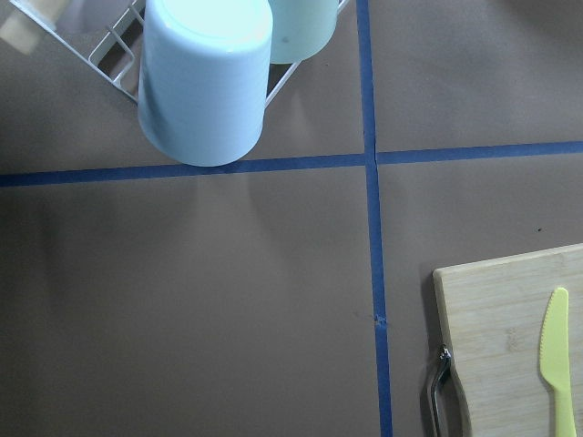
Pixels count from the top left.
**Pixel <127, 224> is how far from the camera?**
The estimated depth of pixel <127, 224> from the camera is 343 millimetres.

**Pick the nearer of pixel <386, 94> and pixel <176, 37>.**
Weighing pixel <386, 94> against pixel <176, 37> for camera distance, the nearer is pixel <176, 37>.

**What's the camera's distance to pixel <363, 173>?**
Along the camera's viewing axis, pixel <363, 173> is 347 millimetres out.

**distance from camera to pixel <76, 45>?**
From the lens, pixel <76, 45> is about 341 millimetres away.

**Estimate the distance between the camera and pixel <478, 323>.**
The image puts pixel <478, 323> at a depth of 336 millimetres.

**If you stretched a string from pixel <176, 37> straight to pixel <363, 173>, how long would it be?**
The straight-line distance between pixel <176, 37> and pixel <363, 173> is 200 millimetres.

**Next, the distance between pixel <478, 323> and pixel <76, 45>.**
The direct distance between pixel <478, 323> and pixel <76, 45> works out to 393 millimetres.

